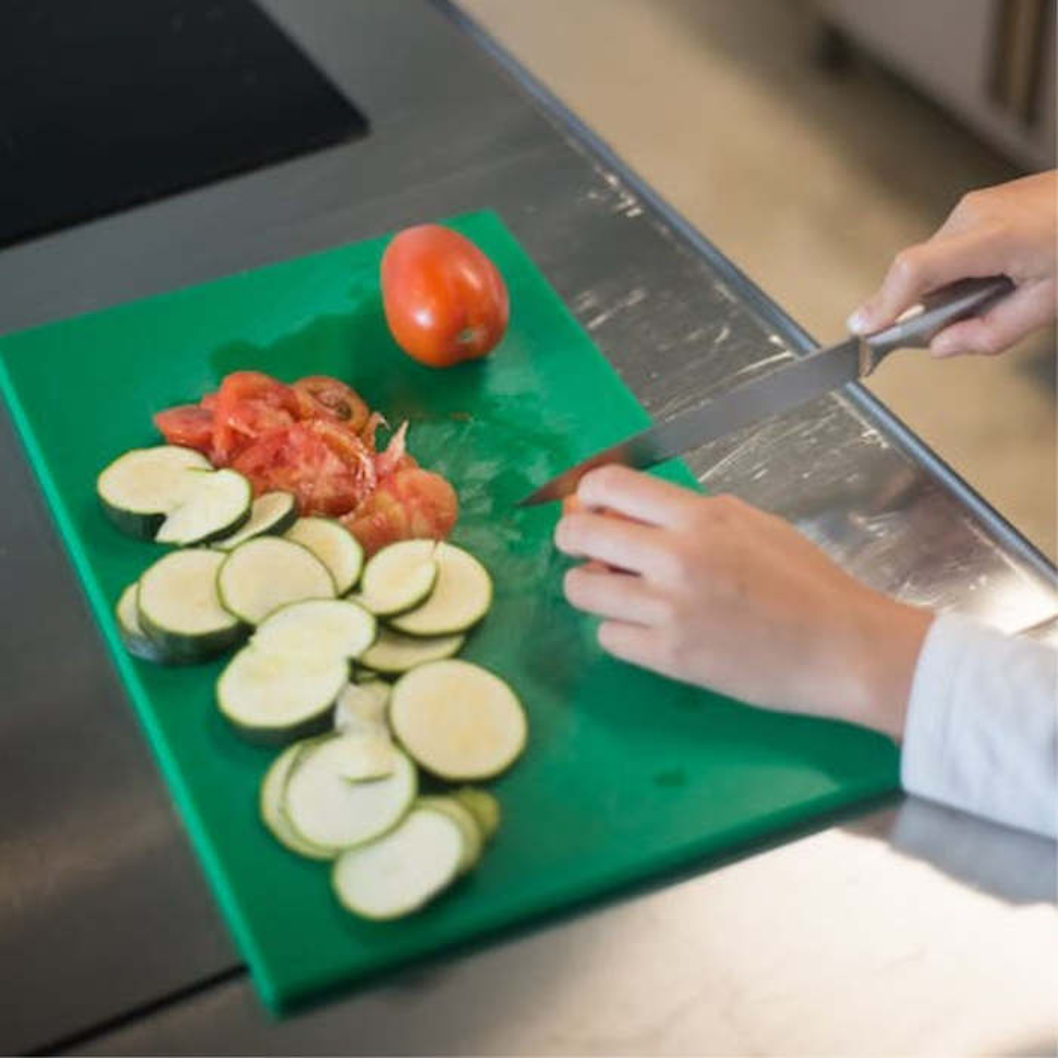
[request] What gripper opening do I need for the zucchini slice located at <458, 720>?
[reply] 0.2 ft
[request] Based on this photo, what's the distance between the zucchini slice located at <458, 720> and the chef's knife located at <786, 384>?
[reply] 0.8 ft
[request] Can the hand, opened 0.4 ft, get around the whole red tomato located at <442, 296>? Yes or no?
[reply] Yes
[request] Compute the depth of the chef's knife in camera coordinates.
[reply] 4.5 ft
